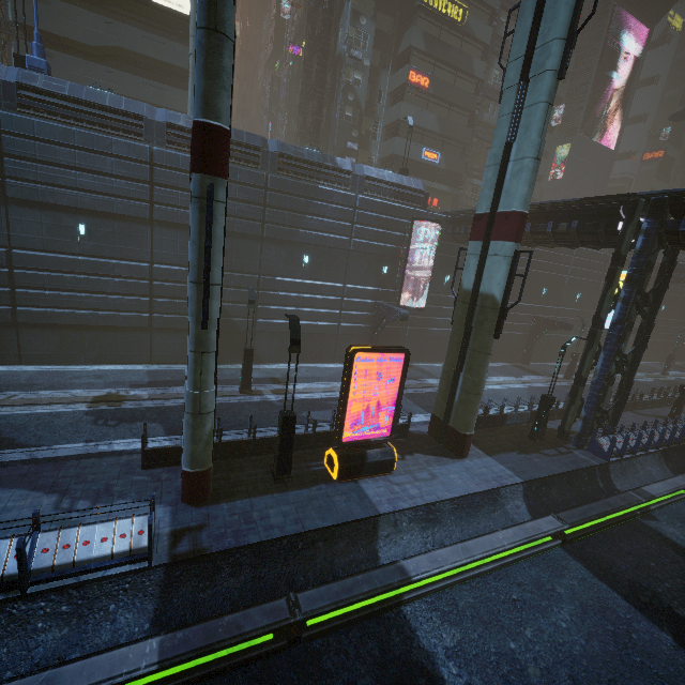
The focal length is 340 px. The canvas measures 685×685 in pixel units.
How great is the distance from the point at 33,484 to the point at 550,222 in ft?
81.3

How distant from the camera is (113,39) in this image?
2439cm

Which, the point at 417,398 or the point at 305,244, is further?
the point at 305,244

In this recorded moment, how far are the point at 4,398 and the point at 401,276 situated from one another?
23.0 m

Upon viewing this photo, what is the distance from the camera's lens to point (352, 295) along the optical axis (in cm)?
2470

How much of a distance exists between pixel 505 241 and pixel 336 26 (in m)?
31.7

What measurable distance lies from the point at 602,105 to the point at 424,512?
9001 cm

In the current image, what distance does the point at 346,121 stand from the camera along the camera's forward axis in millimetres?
31969

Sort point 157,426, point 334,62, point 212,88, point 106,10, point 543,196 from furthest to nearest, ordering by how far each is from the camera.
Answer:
point 543,196, point 334,62, point 106,10, point 157,426, point 212,88

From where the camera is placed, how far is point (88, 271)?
18.0 meters

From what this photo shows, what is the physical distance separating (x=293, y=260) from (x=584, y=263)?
30.2 m

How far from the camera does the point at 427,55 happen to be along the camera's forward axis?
32.2 meters

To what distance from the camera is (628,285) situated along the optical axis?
51.0 ft

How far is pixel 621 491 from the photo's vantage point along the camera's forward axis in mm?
15812

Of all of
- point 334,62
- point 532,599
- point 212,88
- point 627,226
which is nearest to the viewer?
point 212,88

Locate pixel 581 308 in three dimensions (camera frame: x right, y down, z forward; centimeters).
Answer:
(2580, -364, 3694)

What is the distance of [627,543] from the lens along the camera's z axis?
1277 cm

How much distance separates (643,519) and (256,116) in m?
75.9

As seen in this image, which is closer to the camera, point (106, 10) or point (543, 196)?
point (106, 10)

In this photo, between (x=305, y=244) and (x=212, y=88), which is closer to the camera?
(x=212, y=88)

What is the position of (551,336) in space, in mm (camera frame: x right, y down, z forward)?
(21650, -609, 35438)

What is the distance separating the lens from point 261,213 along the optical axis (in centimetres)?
2069

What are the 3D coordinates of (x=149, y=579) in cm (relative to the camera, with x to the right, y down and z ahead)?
(-457, 561, 811)
